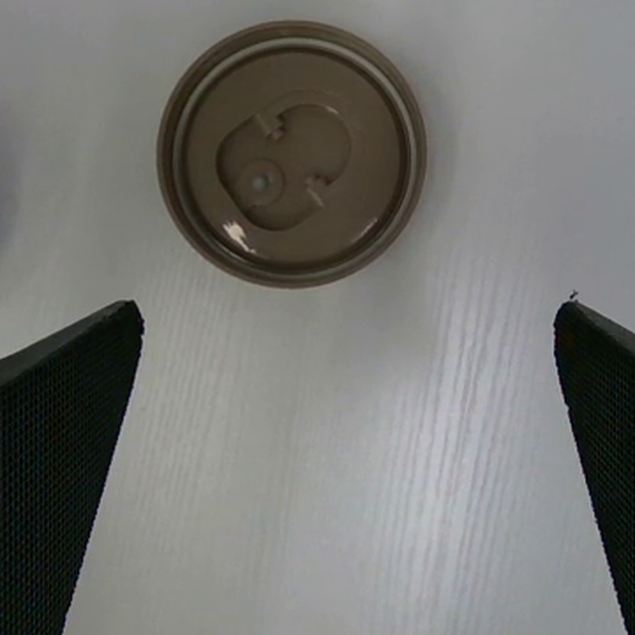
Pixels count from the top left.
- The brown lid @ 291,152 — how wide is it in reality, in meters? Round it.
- About 0.12 m, judging by the image.
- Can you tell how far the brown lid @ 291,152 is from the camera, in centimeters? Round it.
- Roughly 31 cm from the viewpoint.
